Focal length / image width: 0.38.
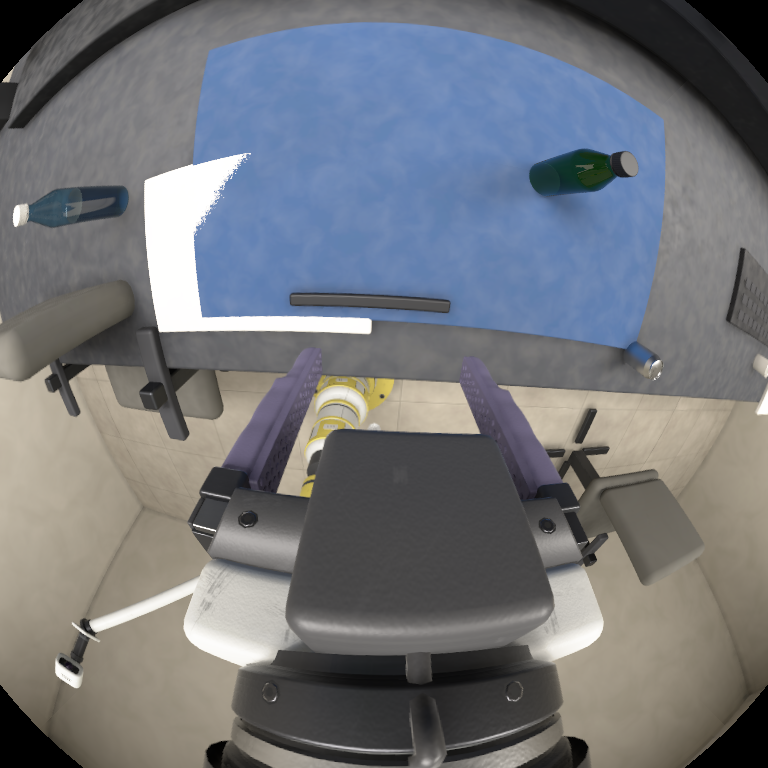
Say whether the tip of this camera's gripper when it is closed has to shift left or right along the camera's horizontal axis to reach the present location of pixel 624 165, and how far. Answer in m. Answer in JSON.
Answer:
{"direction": "right", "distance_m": 0.244}

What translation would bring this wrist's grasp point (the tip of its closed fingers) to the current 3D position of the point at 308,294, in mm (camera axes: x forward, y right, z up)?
(273, -125, 131)

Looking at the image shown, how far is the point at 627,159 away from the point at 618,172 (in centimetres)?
2.0

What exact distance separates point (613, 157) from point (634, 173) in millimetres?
28

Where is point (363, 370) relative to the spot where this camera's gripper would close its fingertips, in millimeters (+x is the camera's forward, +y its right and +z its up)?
(371, -42, 14)

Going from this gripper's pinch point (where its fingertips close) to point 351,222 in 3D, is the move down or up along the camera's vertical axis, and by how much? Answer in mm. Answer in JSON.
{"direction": "up", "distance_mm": 233}

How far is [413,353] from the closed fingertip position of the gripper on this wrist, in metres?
0.36

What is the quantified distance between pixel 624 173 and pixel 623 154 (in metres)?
0.02

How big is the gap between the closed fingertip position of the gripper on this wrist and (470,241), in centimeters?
34.4

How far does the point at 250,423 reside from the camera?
3.92 inches

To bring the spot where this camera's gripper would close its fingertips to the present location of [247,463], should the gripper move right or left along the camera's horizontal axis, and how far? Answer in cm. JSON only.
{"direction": "left", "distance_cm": 4.7}

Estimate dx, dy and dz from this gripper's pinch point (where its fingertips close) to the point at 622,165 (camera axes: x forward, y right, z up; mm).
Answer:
(1, 240, 213)

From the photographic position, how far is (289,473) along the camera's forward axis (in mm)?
1745

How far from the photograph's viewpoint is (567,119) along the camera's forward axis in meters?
0.28

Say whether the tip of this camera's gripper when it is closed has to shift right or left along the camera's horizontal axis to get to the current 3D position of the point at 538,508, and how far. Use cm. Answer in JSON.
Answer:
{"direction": "right", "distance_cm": 3.3}

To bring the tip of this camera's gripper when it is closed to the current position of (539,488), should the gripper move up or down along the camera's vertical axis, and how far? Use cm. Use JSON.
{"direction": "down", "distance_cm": 4.3}

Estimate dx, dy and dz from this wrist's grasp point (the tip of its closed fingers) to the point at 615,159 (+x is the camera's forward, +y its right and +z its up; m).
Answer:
(0.005, 0.238, 0.224)

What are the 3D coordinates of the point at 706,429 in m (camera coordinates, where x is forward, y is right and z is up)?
(1.617, 3.210, -0.453)

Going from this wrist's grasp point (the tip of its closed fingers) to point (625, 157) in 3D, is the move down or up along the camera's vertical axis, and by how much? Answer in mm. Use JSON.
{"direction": "up", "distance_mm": 223}

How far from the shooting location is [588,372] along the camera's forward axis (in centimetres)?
53.1
